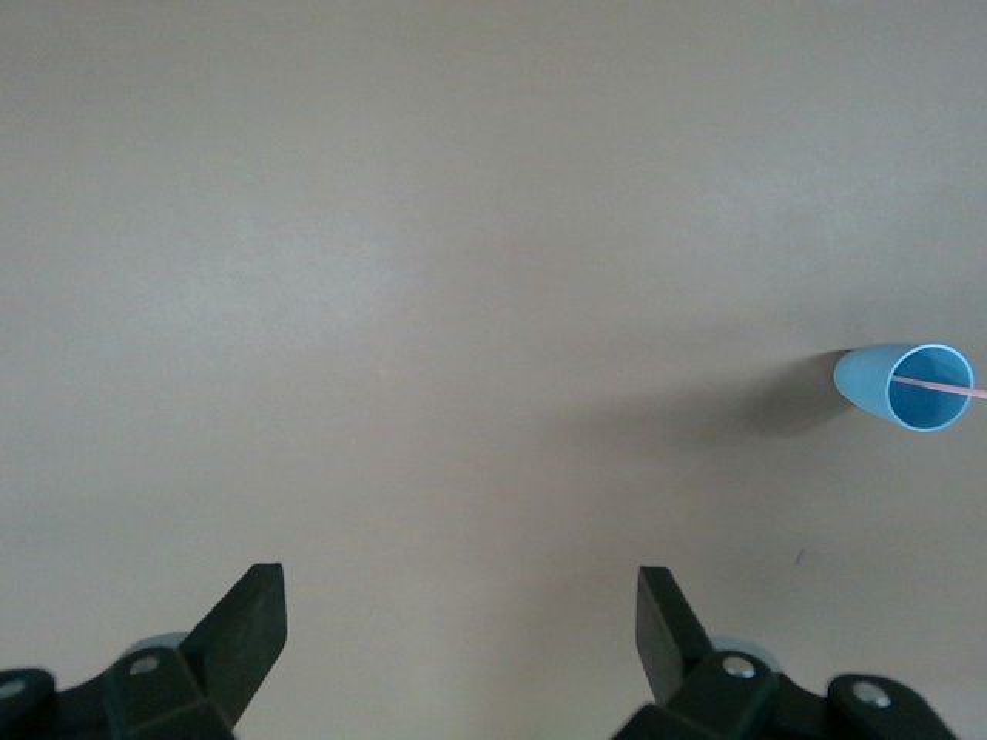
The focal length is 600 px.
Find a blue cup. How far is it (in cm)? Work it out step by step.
Location: (861, 376)
Edges: (904, 344), (904, 426)
Size in pixels = 426 - 344 = 82 px
True size ~ 7.8 cm
Distance = focal length * true size / size in pixels = 600 * 7.8 / 82 = 57.1 cm
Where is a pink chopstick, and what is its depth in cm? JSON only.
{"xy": [910, 381], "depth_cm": 56.0}
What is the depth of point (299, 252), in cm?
59.6
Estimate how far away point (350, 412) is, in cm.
61.6
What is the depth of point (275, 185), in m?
0.588
